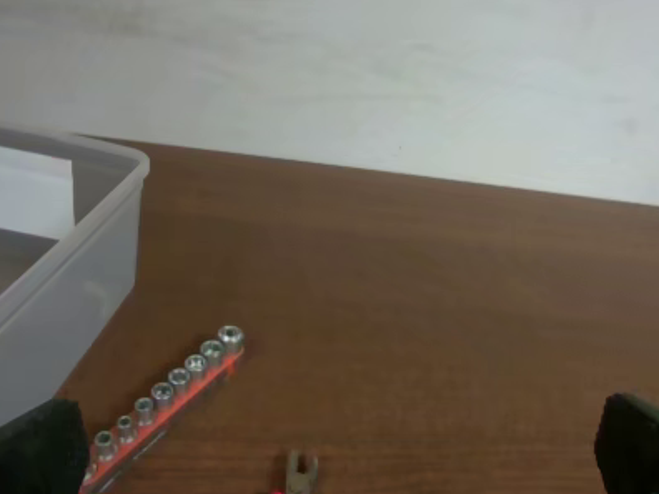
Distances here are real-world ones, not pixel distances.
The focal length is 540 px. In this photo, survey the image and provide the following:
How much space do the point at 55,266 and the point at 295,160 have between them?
405 mm

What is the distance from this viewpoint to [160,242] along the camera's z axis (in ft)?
1.445

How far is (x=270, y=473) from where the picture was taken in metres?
0.279

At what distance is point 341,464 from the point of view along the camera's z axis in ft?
0.949

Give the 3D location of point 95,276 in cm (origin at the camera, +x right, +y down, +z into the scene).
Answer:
(-12.9, 1.6, 30.3)

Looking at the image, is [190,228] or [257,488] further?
[190,228]

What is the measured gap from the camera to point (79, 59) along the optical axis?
56.1 cm

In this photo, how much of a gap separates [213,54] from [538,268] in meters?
0.391

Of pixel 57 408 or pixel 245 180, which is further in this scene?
pixel 245 180

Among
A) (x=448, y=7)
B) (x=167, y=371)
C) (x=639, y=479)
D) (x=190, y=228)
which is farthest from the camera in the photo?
(x=448, y=7)

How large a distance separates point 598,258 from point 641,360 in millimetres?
153

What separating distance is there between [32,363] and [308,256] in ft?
0.780

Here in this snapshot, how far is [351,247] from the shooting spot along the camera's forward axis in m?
0.480

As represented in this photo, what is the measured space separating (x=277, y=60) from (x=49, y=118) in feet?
0.846

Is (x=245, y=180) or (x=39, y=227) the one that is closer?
(x=39, y=227)

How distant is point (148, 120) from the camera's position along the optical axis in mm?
596

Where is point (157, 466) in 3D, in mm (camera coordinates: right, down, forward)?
(-85, 109, 273)

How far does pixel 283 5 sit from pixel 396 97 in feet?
0.502

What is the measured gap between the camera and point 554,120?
614mm

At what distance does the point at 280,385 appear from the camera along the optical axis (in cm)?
33.0

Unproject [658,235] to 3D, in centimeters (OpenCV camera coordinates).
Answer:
(37.5, -1.3, 60.1)

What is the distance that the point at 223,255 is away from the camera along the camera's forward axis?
0.440m

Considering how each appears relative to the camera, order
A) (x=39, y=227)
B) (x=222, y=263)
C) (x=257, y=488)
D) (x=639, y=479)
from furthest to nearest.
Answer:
(x=222, y=263) → (x=39, y=227) → (x=257, y=488) → (x=639, y=479)
